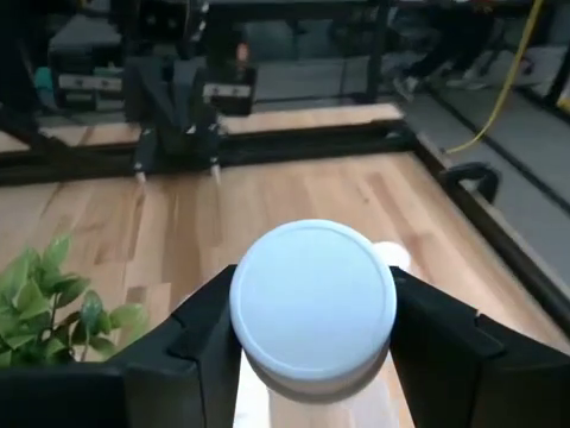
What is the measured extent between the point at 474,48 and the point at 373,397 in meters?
3.259

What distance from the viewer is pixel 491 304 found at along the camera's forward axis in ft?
1.267

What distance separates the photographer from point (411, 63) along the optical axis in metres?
3.313

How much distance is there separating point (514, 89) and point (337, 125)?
349.6 centimetres

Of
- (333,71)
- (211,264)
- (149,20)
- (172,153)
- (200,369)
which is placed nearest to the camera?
(200,369)

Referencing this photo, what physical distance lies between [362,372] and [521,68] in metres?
4.078

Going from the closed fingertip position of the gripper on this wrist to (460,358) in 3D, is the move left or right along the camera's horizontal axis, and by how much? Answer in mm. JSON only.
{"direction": "right", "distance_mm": 20}

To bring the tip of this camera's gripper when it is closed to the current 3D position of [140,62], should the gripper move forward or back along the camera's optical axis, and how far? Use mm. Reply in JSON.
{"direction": "forward", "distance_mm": 226}

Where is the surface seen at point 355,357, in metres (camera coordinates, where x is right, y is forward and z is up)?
(0.014, 0.076, -0.028)

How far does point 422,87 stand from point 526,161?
124.2cm

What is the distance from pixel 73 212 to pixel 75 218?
0.048 feet

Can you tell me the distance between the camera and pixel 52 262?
0.797 feet

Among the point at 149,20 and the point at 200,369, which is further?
the point at 149,20

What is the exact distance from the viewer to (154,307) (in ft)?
1.268

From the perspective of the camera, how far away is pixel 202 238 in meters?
0.470

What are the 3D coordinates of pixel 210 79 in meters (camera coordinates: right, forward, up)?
(-0.072, 0.371, 0.131)

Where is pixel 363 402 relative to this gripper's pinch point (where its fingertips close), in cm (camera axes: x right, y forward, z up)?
(5.4, 20.0, -13.5)

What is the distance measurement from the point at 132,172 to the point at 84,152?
84 mm

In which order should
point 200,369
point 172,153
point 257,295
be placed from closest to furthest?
1. point 200,369
2. point 257,295
3. point 172,153

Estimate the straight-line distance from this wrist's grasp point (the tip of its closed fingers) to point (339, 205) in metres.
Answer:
0.421

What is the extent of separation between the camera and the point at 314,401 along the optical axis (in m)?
0.086

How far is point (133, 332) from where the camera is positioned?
0.797 feet

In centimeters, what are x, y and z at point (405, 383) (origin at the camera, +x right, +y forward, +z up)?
(2.8, 8.8, -3.9)

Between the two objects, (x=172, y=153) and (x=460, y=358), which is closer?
(x=460, y=358)

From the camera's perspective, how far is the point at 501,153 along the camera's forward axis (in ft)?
8.566

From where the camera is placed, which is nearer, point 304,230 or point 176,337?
point 176,337

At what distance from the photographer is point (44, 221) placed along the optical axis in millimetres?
494
